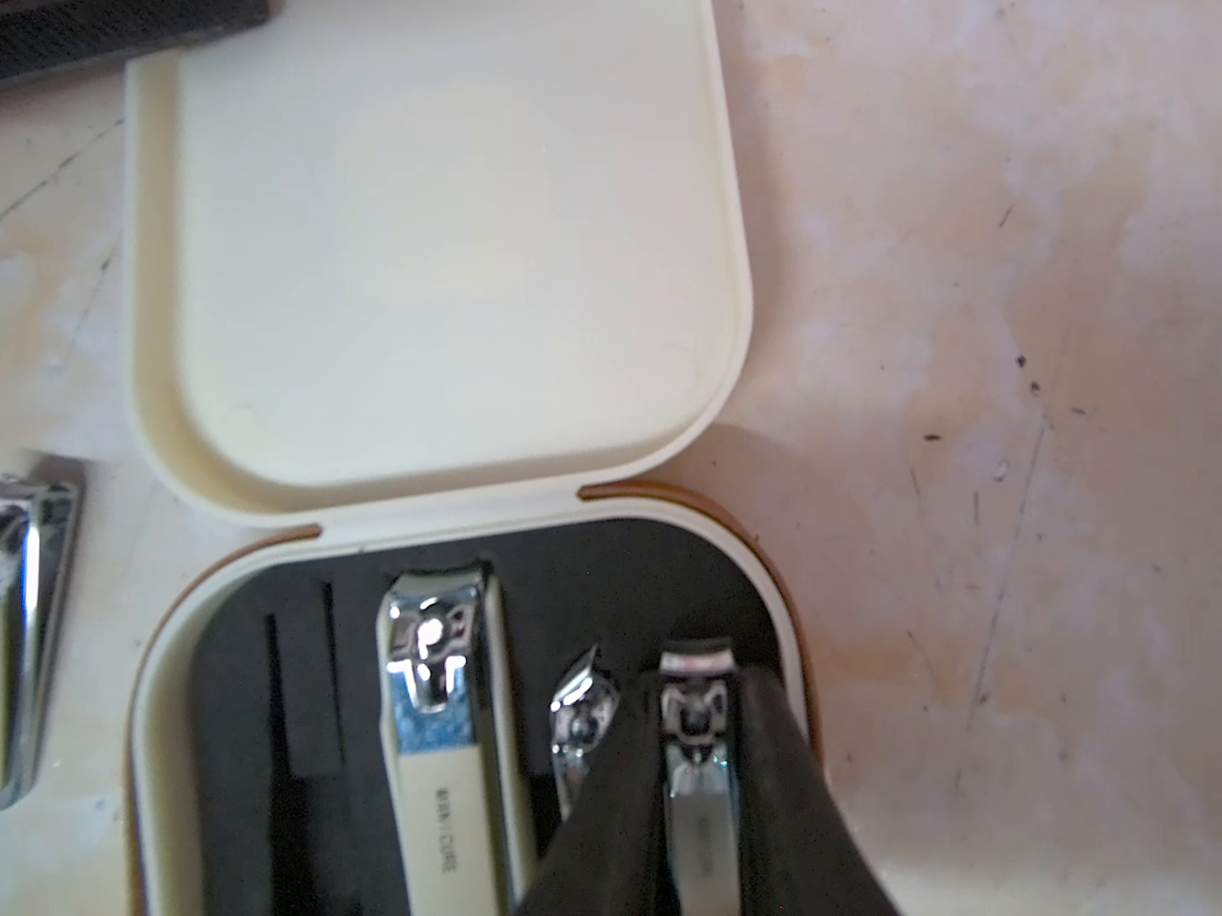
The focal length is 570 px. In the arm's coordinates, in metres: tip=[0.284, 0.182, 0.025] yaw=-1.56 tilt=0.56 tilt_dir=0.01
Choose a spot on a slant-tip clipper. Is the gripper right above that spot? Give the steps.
Slant-tip clipper: pixel (579, 720)
Going straight down, the gripper lands at: (692, 726)
Offset right in the image ≈ -0.020 m
Offset up in the image ≈ -0.001 m
Image right, in the arm's axes = (cos(yaw), sin(yaw)) = (cos(-1.56), sin(-1.56)) = (0.011, -1.000)
Image up, in the arm's axes = (-sin(yaw), cos(yaw)) = (1.000, 0.011)
Move = offset right * image right + offset up * image up = -0.020 * (0.011, -1.000) + (-0.001) * (1.000, 0.011) = (-0.001, 0.020) m
Goal = tip + move = (0.284, 0.182) + (-0.001, 0.020) = (0.283, 0.202) m
Distance to move = sqrt((-0.001)^2 + 0.020^2) = 0.02002 m
Lined up (within 0.02 m)? 0.02002 >= 0.02, so no
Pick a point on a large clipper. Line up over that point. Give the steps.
Large clipper: pixel (446, 720)
Going straight down, the gripper lands at: (692, 726)
Offset right in the image ≈ -0.041 m
Offset up in the image ≈ 0.000 m
Image right, in the arm's axes = (cos(yaw), sin(yaw)) = (cos(-1.56), sin(-1.56)) = (0.011, -1.000)
Image up, in the arm's axes = (-sin(yaw), cos(yaw)) = (1.000, 0.011)
Move = offset right * image right + offset up * image up = -0.041 * (0.011, -1.000) + 0.000 * (1.000, 0.011) = (0.000, 0.041) m
Goal = tip + move = (0.284, 0.182) + (0.000, 0.041) = (0.284, 0.223) m
Distance to move = sqrt(0.000^2 + 0.041^2) = 0.041 m
Already lined up (within 0.02 m)? 0.041 >= 0.02, so no
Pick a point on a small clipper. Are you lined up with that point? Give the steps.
Small clipper: pixel (700, 789)
Going straight down, the gripper lands at: (692, 726)
Offset right in the image ≈ 0.001 m
Offset up in the image ≈ -0.005 m
Image right, in the arm's axes = (cos(yaw), sin(yaw)) = (cos(-1.56), sin(-1.56)) = (0.011, -1.000)
Image up, in the arm's axes = (-sin(yaw), cos(yaw)) = (1.000, 0.011)
Move = offset right * image right + offset up * image up = 0.001 * (0.011, -1.000) + (-0.005) * (1.000, 0.011) = (-0.005, -0.001) m
Goal = tip + move = (0.284, 0.182) + (-0.005, -0.001) = (0.279, 0.181) m
Distance to move = sqrt((-0.005)^2 + (-0.001)^2) = 0.005 m
Lined up (within 0.02 m)? 0.005 < 0.02, so yes
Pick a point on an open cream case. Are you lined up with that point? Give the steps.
Open cream case: pixel (446, 191)
Going straight down, the gripper lands at: (692, 726)
Offset right in the image ≈ -0.048 m
Offset up in the image ≈ 0.089 m
Image right, in the arm's axes = (cos(yaw), sin(yaw)) = (cos(-1.56), sin(-1.56)) = (0.011, -1.000)
Image up, in the arm's axes = (-sin(yaw), cos(yaw)) = (1.000, 0.011)
Move = offset right * image right + offset up * image up = -0.048 * (0.011, -1.000) + 0.089 * (1.000, 0.011) = (0.088, 0.049) m
Goal = tip + move = (0.284, 0.182) + (0.088, 0.049) = (0.372, 0.231) m
Distance to move = sqrt(0.088^2 + 0.049^2) = 0.101 m
Lined up (within 0.02 m)? 0.101 >= 0.02, so no
